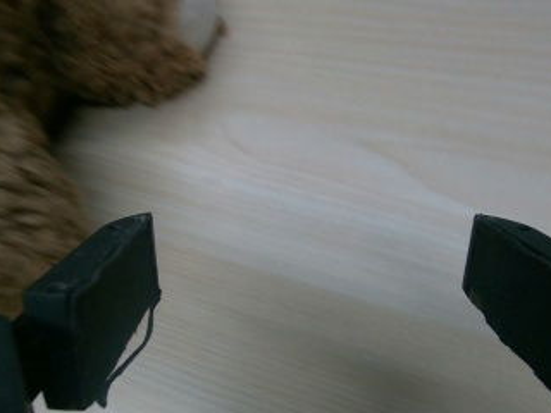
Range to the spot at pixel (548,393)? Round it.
5in.

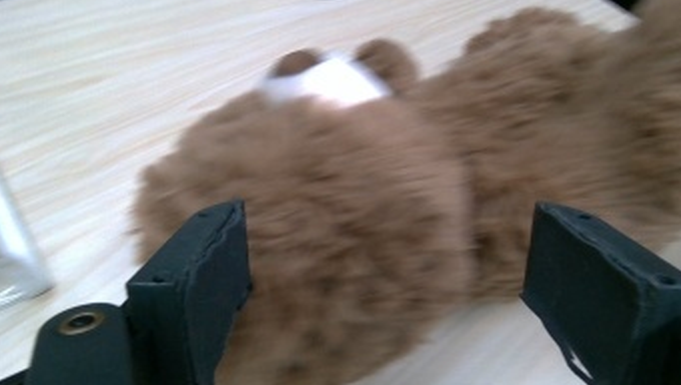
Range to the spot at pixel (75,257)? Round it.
9in.

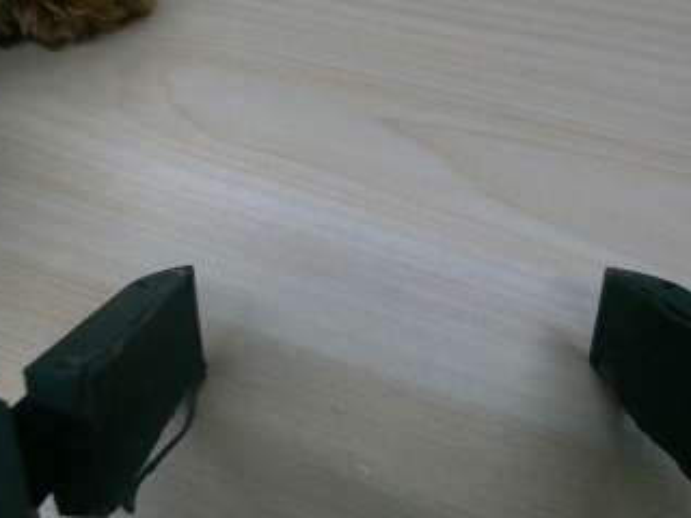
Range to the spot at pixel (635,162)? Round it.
5in.

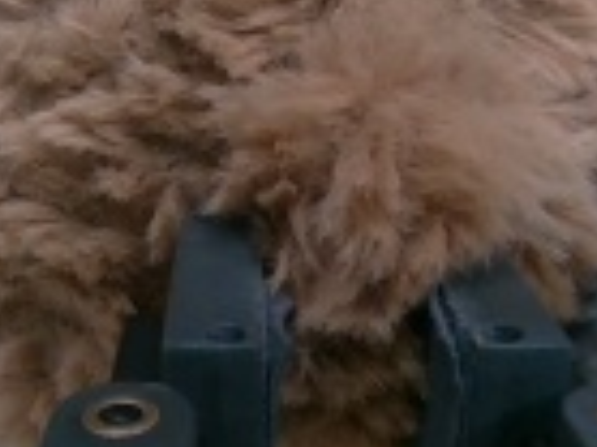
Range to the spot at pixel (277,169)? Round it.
4in.

